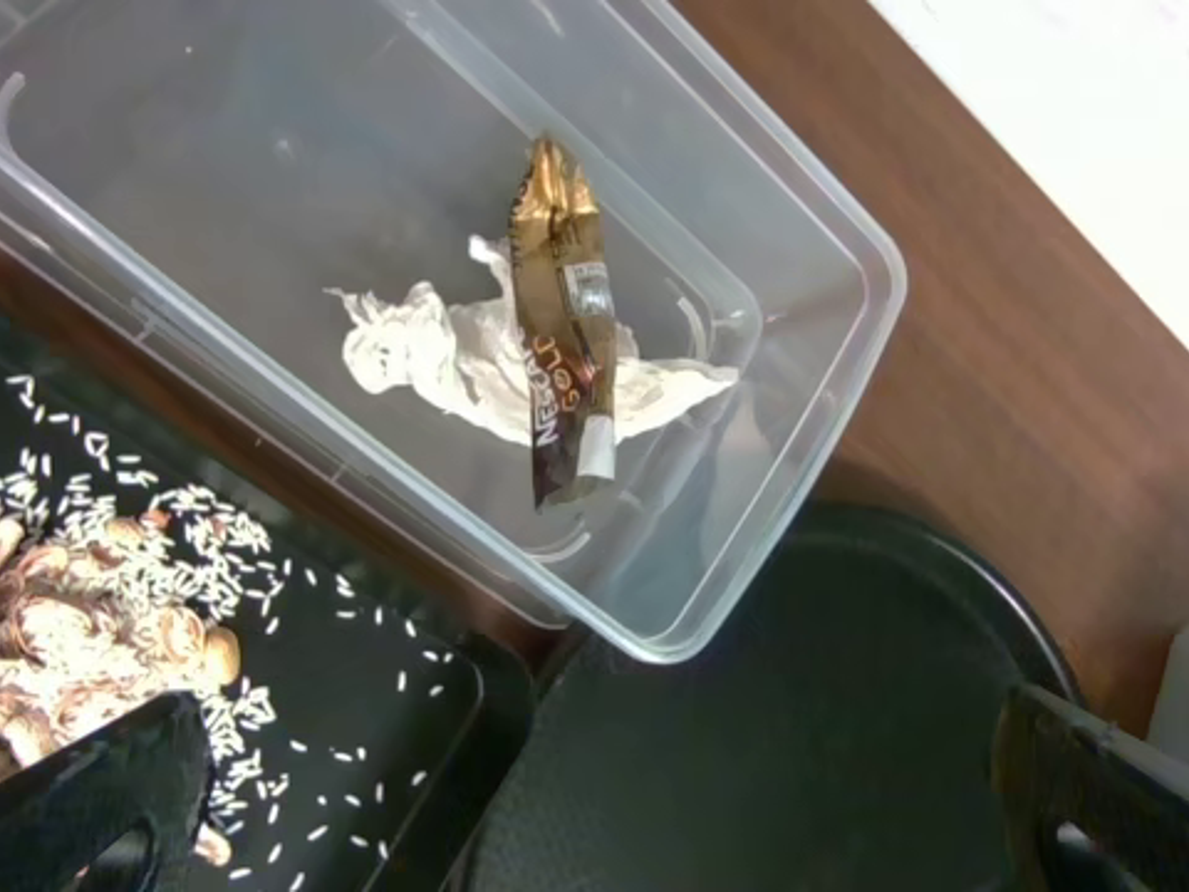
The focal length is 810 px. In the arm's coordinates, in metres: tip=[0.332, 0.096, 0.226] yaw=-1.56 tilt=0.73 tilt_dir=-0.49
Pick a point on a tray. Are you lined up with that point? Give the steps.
Tray: at (402, 697)
Spot straight below the gripper: (366, 628)
Error right in the picture ≈ 0.015 m
Error up in the picture ≈ -0.026 m
Picture right, in the arm's axes = (cos(yaw), sin(yaw)) = (cos(-1.56), sin(-1.56)) = (0.011, -1.000)
Picture up, in the arm's axes = (-sin(yaw), cos(yaw)) = (1.000, 0.011)
Move = error right × picture right + error up × picture up = 0.015 × (0.011, -1.000) + (-0.026) × (1.000, 0.011) = (-0.026, -0.015) m
New position = tip + move = (0.332, 0.096) + (-0.026, -0.015) = (0.306, 0.081) m
Distance to move = √((-0.026)² + (-0.015)²) = 0.030 m
Lined up (within 0.02 m)? 0.030 ≥ 0.02, so no
